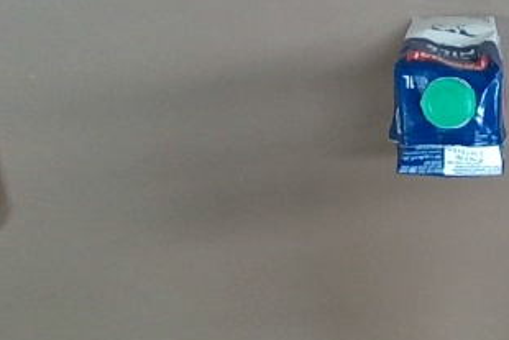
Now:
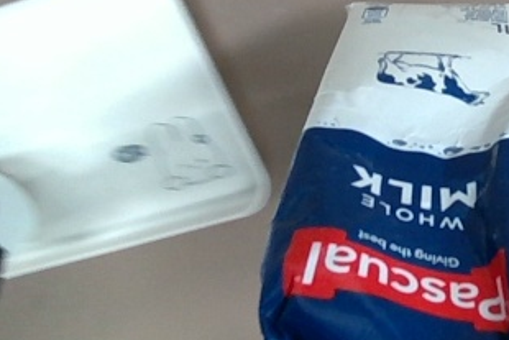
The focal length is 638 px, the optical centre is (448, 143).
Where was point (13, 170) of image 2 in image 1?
out of view
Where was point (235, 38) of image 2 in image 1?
out of view
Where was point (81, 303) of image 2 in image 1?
out of view
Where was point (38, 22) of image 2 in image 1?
out of view
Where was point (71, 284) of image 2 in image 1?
out of view
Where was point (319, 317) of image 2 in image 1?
moved
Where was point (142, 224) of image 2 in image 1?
out of view
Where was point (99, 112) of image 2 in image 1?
out of view
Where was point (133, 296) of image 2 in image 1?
out of view
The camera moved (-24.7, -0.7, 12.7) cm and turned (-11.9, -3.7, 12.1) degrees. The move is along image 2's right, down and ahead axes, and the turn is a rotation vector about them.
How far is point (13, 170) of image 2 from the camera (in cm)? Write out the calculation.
Match in image 1: out of view, so can't triangulate
Depth by eye ≈ 52.9 cm
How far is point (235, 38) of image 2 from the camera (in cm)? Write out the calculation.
Match in image 1: out of view, so can't triangulate
Depth by eye ≈ 48.3 cm
